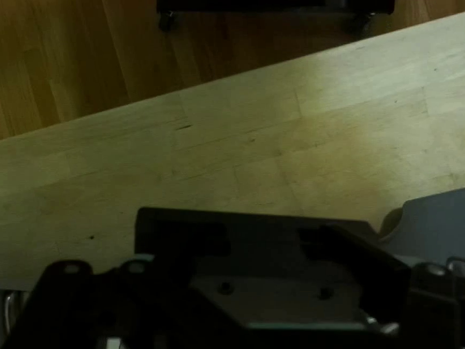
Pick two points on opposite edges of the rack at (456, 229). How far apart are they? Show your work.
True span ≈ 4.7 cm
Endpoints: (448, 191), (463, 257)
Apparent span = sqrt((463 - 448)^2 + (257 - 191)^2) = 68 px
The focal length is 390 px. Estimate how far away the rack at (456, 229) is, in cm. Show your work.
Distance from the camera = focal length * true span / apparent span = 390 * 4.7 / 68 = 27.0 cm
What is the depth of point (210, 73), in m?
1.177
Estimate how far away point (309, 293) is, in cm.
13.5
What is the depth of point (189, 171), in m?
0.311
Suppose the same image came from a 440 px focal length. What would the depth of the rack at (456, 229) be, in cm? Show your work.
Distance from the camera = focal length * true span / apparent span = 440 * 4.7 / 68 = 30.4 cm
